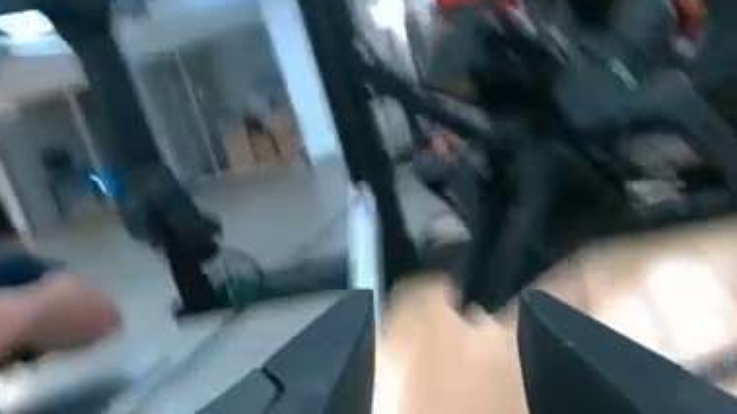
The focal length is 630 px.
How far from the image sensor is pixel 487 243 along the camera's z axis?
1.026 ft

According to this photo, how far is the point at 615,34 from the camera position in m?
0.317

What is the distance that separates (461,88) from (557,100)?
45 millimetres

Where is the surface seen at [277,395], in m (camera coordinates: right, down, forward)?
(-0.010, 0.020, 0.068)

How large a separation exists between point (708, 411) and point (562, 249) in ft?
0.751

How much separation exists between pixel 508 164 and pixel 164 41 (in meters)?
4.825

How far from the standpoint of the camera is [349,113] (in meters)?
0.609

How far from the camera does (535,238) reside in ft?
0.912

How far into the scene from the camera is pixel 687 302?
44.7 cm

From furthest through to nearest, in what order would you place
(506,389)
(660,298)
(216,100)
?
(216,100)
(660,298)
(506,389)

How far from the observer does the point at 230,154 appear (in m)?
4.855

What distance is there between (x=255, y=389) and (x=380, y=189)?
0.556 m

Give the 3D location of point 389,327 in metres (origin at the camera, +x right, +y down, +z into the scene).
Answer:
(0.020, 0.108, 0.567)

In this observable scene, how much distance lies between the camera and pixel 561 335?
8.3 cm

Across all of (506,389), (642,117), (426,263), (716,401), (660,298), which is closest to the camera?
(716,401)

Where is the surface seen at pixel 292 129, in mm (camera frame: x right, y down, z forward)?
(-575, -594, 4826)

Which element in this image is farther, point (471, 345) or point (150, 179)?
point (150, 179)

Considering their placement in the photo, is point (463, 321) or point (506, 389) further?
point (463, 321)

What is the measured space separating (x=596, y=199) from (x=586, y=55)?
74mm

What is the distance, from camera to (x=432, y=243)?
0.684 metres

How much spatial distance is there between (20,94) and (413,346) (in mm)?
4879

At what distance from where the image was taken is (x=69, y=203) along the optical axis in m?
4.732

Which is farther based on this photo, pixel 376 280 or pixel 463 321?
pixel 376 280
